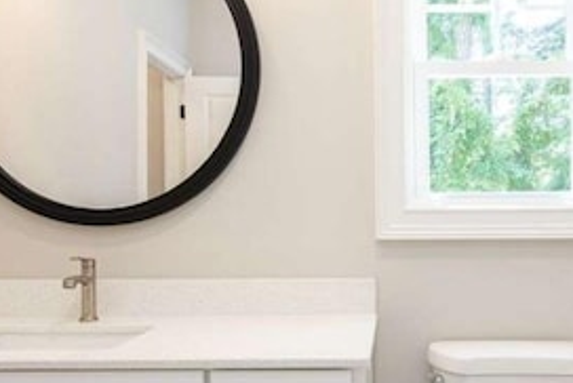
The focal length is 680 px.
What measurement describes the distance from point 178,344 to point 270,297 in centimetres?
42

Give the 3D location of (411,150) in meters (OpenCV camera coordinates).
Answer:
(0.36, -0.12, 1.92)

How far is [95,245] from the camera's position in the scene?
193cm

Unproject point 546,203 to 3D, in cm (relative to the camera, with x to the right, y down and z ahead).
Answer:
(75, 3, 188)

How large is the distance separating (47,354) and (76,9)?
97cm

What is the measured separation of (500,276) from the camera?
1.79 meters

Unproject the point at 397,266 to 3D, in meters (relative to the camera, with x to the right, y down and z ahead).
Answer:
(0.31, 0.20, 1.83)

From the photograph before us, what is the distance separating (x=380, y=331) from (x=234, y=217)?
0.50 m

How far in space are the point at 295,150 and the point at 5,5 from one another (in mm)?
858

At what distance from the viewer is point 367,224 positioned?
184cm

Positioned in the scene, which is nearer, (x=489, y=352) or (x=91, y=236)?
(x=489, y=352)

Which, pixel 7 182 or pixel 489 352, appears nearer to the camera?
pixel 489 352

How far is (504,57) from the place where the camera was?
1957 mm

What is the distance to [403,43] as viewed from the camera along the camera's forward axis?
1.84 m

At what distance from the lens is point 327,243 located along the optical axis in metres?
1.85

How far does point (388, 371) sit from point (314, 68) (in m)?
0.85

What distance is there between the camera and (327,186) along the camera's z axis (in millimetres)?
1854

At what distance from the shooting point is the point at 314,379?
1.30 m

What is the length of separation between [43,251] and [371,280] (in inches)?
35.1

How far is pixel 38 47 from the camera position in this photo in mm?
1946
